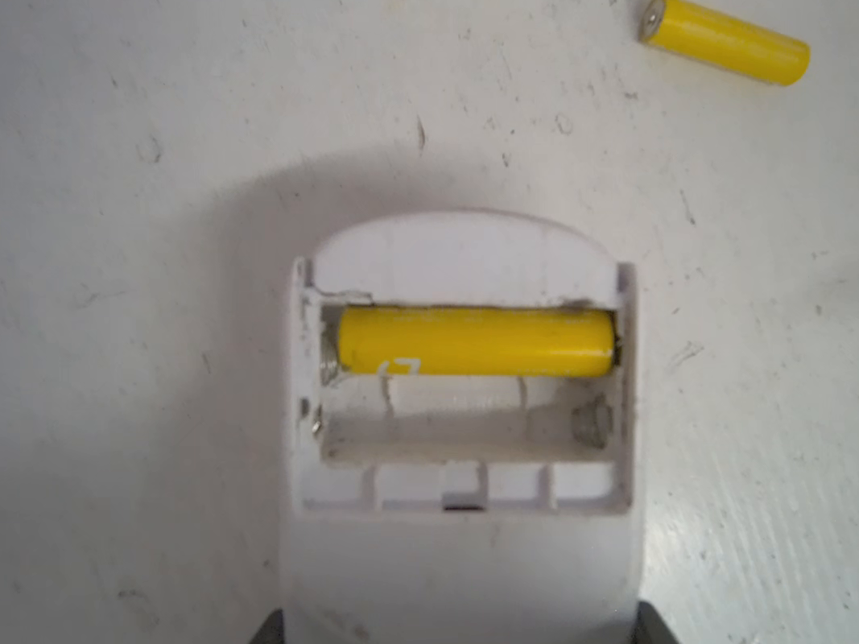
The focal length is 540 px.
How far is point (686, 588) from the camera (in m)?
0.125
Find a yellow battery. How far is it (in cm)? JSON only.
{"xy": [683, 28], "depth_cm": 12.5}
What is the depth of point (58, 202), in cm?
9.8
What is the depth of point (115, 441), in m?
0.097
